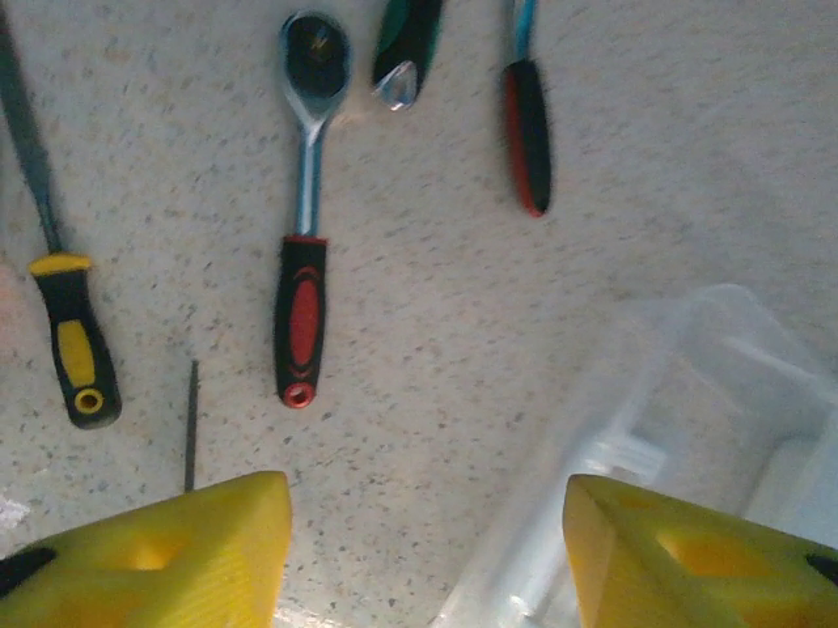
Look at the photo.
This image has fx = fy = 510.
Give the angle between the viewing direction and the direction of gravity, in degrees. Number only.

22

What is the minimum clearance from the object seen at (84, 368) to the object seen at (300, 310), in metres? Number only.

0.05

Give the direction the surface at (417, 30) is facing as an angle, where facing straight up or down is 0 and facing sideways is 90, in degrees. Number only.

8

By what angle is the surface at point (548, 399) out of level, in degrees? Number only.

0

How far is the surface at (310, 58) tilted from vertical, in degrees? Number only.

89

